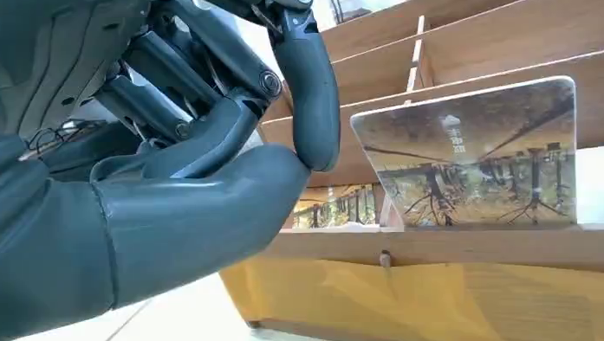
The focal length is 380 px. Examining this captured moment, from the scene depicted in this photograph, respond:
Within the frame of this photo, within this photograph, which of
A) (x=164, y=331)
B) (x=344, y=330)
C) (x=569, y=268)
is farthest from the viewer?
(x=164, y=331)

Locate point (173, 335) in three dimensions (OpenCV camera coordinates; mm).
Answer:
(-85, 109, 243)

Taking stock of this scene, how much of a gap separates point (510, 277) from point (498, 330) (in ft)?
0.09

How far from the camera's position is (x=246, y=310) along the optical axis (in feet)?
0.69

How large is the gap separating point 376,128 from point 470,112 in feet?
0.08

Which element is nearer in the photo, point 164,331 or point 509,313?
point 509,313

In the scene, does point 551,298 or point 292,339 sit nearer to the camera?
point 551,298

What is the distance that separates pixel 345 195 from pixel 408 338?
0.09 metres

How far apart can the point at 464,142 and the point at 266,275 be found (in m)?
0.12

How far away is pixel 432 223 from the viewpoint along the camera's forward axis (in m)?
0.14

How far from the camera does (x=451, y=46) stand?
21.5cm

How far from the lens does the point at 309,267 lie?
175 mm

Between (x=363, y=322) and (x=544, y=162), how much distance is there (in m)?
0.11

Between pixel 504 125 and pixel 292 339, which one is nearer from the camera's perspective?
pixel 504 125

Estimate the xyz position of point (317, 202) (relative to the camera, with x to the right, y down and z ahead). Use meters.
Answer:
(0.010, 0.020, 0.238)

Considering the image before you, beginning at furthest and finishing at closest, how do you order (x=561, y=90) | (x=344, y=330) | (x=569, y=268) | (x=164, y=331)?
(x=164, y=331) → (x=344, y=330) → (x=569, y=268) → (x=561, y=90)

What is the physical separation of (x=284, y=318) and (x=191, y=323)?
3.21 inches

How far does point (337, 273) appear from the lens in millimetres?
168

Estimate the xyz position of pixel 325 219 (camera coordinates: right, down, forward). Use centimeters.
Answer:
(1.4, 2.9, 22.6)

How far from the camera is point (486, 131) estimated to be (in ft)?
0.33

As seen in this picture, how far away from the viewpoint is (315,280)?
177 millimetres

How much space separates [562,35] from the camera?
0.19 meters

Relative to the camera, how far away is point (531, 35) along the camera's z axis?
7.78 inches
